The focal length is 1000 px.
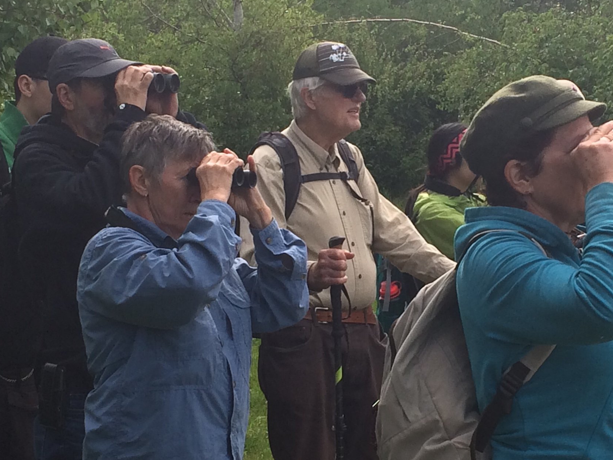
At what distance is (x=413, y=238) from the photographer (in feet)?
14.1

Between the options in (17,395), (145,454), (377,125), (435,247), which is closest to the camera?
(145,454)

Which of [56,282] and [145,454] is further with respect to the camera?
[56,282]

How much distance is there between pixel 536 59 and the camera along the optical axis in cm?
1378

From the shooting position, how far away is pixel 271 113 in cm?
1613

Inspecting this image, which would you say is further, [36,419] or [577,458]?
[36,419]

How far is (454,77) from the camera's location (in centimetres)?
1640

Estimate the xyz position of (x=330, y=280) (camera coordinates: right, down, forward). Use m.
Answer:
(0.08, 0.17, 3.37)

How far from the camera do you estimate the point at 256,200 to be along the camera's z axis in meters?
3.06

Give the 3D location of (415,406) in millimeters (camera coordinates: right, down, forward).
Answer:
(246, 400, 2250)

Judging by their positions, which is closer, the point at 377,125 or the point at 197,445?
the point at 197,445

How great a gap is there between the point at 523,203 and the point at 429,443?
60 centimetres

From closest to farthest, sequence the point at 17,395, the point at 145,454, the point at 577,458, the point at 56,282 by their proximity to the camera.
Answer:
the point at 577,458 < the point at 145,454 < the point at 56,282 < the point at 17,395

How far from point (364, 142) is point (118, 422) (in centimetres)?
1723

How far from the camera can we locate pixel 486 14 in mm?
23932

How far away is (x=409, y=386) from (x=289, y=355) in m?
1.68

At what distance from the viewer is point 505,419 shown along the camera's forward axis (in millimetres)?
2167

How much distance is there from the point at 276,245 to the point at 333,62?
4.63 ft

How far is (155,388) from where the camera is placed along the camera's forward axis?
2618 millimetres

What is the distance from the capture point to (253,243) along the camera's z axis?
3244 millimetres

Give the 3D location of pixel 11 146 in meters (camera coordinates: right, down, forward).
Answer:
(-1.18, -0.34, 4.06)

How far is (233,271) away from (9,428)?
4.58 feet

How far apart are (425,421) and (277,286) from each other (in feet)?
3.00
